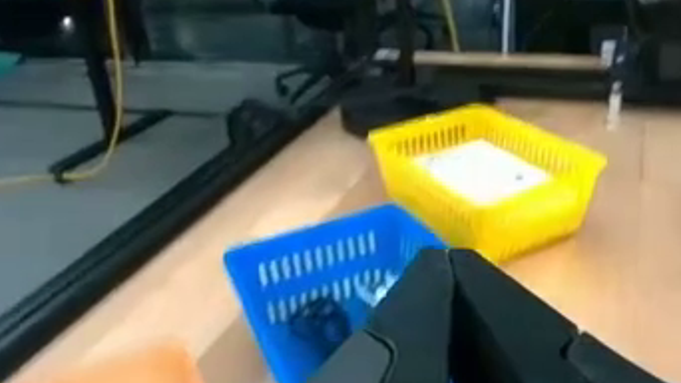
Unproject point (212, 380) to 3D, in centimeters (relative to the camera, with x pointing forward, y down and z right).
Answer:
(36.5, 10.4, -7.1)

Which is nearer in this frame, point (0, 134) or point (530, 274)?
point (530, 274)

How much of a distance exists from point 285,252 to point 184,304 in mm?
93

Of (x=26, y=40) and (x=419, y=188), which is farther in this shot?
(x=26, y=40)

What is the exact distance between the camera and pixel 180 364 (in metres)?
0.294

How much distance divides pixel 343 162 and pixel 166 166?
7.936ft

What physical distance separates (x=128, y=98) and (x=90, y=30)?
99.3 cm

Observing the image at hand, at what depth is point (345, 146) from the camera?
0.652 m

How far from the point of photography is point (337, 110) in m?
0.745

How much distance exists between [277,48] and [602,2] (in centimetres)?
326.6

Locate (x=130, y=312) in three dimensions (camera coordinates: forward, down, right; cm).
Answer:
(42.9, 7.8, -13.6)

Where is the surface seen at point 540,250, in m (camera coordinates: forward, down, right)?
(0.447, 0.041, 0.141)

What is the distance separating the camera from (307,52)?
3801 mm

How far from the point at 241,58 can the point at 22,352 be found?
13.099 ft

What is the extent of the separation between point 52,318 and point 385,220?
0.216m

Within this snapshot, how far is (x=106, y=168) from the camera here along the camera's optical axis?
295.5cm

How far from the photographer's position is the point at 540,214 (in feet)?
1.395

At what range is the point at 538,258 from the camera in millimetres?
437

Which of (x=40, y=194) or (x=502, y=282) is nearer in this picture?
(x=502, y=282)

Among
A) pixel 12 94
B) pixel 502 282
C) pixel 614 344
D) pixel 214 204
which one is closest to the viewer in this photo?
pixel 502 282

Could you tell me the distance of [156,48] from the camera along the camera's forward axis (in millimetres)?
4546

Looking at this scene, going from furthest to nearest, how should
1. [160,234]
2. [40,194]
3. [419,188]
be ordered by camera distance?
[40,194] → [160,234] → [419,188]

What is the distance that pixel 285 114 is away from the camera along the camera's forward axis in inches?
26.99
